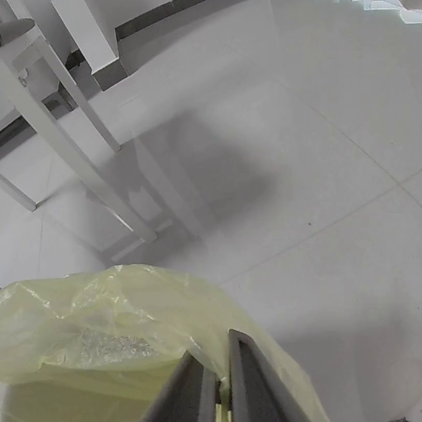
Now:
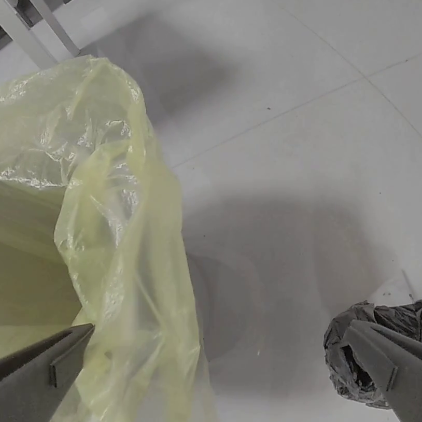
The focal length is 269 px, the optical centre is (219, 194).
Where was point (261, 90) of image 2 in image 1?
[301, 203]
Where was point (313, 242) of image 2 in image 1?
[356, 360]
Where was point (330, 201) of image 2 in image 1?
[372, 319]
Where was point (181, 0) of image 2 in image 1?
[216, 99]
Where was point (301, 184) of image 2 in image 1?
[344, 303]
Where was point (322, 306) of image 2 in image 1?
[364, 419]
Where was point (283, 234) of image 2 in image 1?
[328, 353]
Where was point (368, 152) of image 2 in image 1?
[406, 265]
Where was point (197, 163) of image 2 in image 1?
[244, 280]
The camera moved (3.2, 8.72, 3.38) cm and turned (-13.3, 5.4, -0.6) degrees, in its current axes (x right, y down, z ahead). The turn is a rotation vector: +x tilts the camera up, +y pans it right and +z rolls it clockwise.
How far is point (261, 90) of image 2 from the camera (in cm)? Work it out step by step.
In image 1: (301, 203)
Lens distortion: too large to triangulate
Depth ≈ 45.3 cm
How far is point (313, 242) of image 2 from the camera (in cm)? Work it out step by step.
In image 1: (356, 360)
Lens distortion: too large to triangulate
Depth ≈ 33.6 cm
